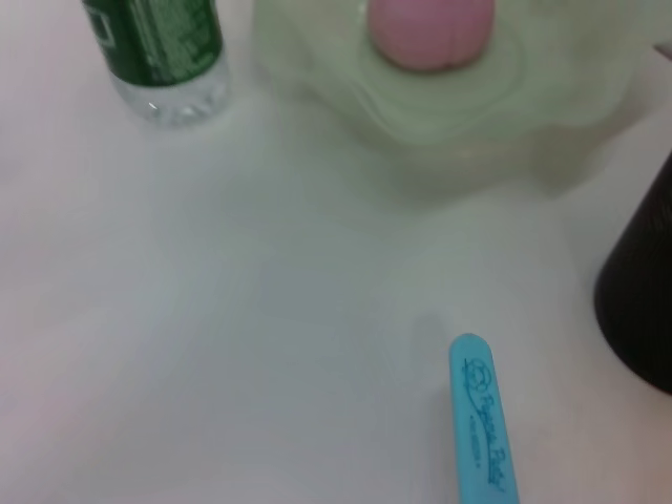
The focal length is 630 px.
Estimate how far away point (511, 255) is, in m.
0.285
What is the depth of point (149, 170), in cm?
31.5
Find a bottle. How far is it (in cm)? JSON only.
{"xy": [159, 47], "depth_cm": 28.3}
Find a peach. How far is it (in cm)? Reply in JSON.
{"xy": [431, 25], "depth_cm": 31.5}
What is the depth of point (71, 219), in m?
0.300
